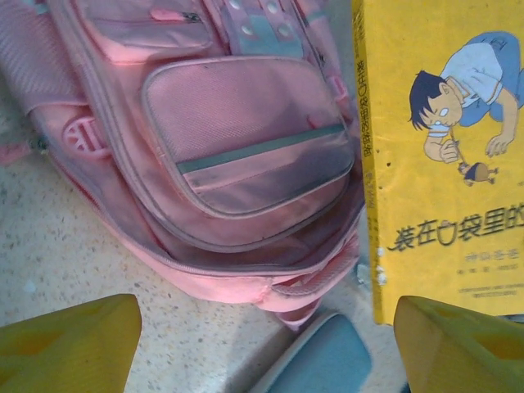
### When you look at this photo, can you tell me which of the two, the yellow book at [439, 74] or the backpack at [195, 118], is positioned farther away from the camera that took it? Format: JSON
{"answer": "backpack"}

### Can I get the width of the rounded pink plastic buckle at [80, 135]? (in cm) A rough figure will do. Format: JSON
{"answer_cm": 2}

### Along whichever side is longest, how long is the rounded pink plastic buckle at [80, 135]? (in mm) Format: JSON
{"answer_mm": 32}

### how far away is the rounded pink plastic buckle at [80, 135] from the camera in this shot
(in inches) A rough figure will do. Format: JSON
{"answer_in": 10}

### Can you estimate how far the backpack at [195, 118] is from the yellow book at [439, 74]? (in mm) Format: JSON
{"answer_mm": 180}

